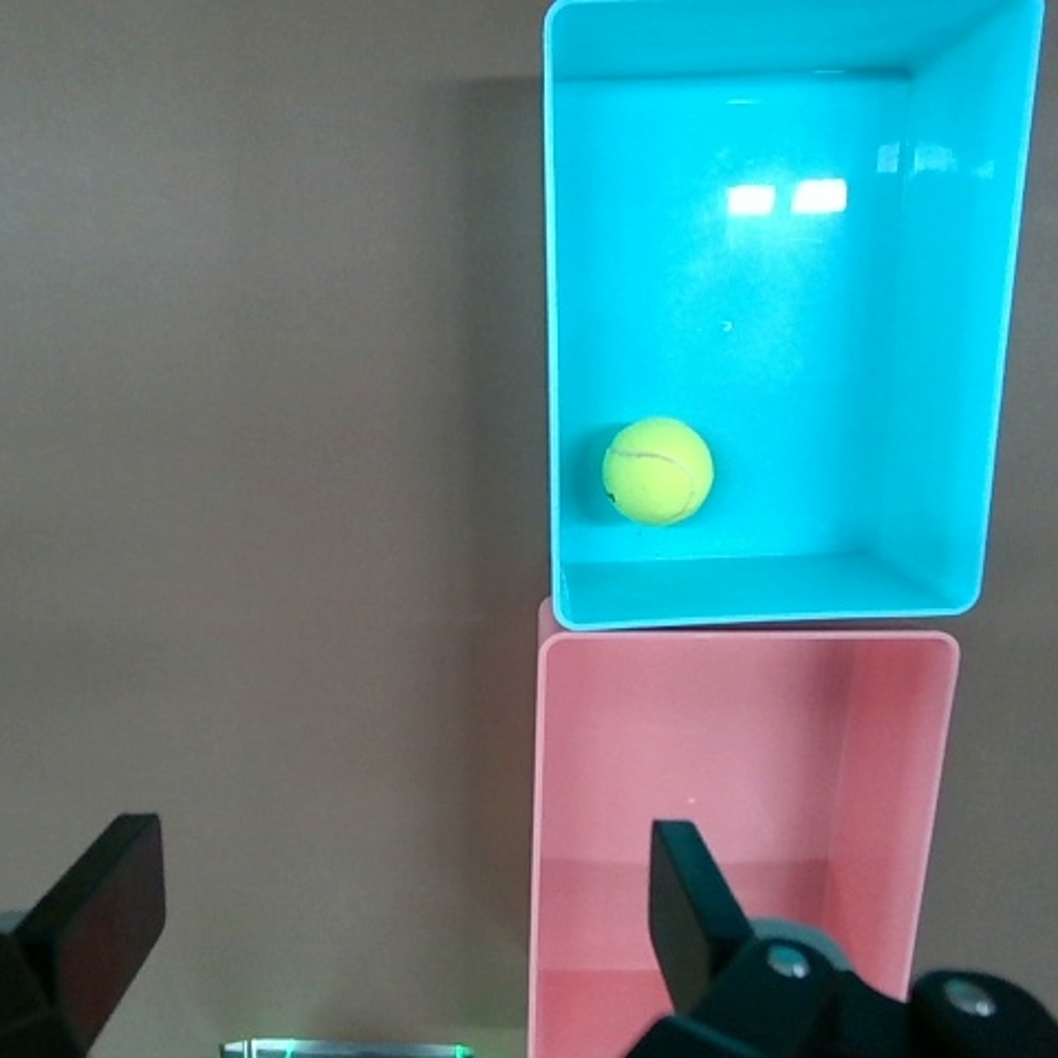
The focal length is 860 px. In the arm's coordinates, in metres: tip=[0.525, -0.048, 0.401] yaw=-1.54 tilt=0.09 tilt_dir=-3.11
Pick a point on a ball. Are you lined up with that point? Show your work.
Ball: at (657, 470)
Where the gripper would land: (447, 498)
Error right in the picture ≈ 0.124 m
Error up in the picture ≈ 0.024 m
Picture right, in the arm's axes = (cos(yaw), sin(yaw)) = (cos(-1.54), sin(-1.54)) = (0.031, -1.000)
Picture up, in the arm's axes = (-sin(yaw), cos(yaw)) = (1.000, 0.031)
Move = error right × picture right + error up × picture up = 0.124 × (0.031, -1.000) + 0.024 × (1.000, 0.031) = (0.028, -0.123) m
Goal = tip + move = (0.525, -0.048) + (0.028, -0.123) = (0.553, -0.171) m
Length of the move = √(0.028² + (-0.123)²) = 0.126 m
Lined up (within 0.02 m)? 0.126 ≥ 0.02, so no
